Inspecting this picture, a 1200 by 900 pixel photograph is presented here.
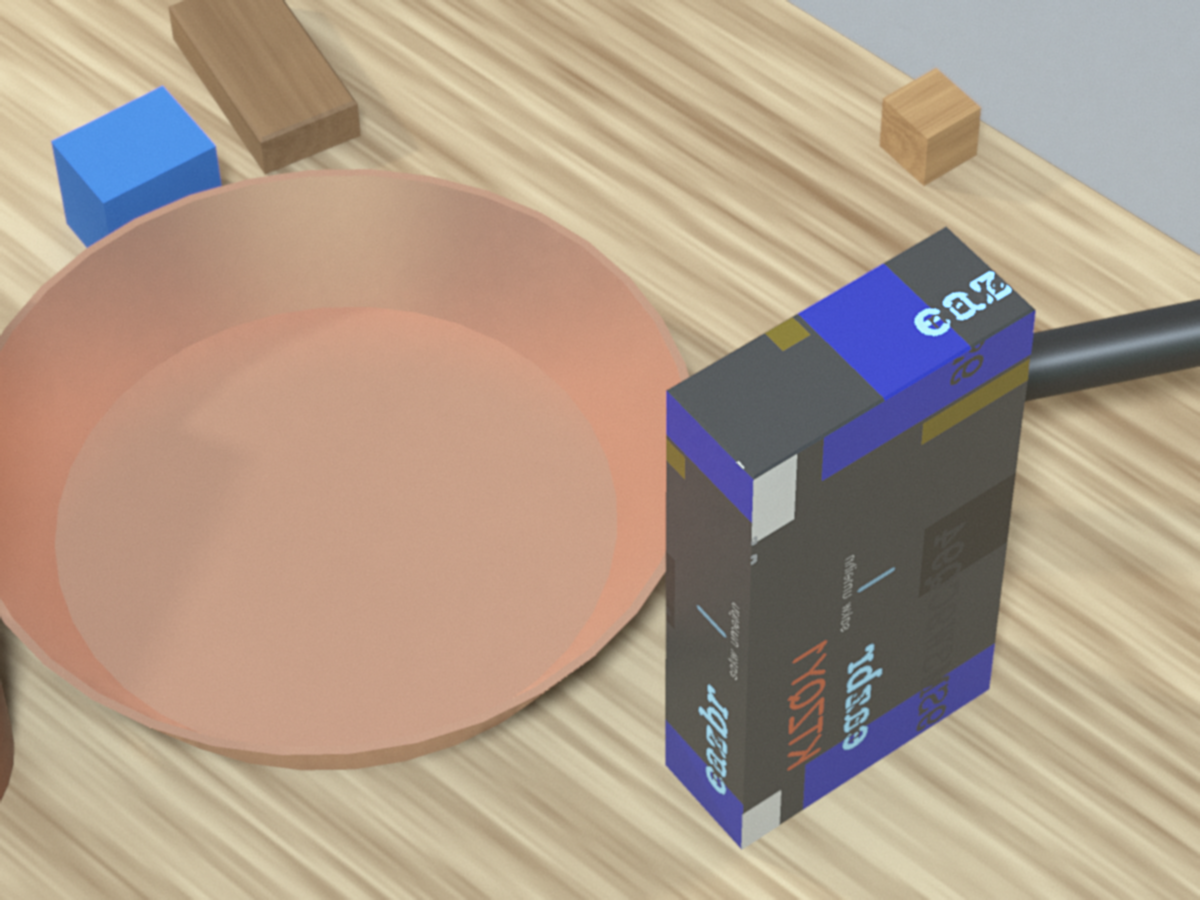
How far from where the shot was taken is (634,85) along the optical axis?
1.365 metres

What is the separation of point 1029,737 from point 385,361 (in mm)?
260

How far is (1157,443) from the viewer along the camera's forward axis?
4.134 feet

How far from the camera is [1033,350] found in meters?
1.201

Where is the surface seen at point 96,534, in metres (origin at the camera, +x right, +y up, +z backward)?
(-0.166, -0.028, -1.237)

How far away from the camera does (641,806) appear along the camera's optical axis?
1173 millimetres

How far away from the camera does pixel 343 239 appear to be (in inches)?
50.68

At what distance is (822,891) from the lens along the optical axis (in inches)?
45.41

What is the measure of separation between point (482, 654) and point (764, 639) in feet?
0.499

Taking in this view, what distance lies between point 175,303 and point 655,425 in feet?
0.577

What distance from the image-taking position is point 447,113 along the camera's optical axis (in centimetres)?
135.8

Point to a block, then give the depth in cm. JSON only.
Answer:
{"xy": [131, 164], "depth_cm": 128.6}

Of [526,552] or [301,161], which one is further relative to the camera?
[301,161]

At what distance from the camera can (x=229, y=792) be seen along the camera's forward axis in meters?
1.178

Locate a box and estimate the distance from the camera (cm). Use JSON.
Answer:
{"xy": [840, 532], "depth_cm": 106.5}

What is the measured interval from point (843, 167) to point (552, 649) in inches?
9.28

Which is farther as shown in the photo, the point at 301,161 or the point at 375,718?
the point at 301,161

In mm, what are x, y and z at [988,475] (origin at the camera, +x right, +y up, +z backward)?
(114, -7, -1099)

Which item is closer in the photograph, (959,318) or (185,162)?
(959,318)
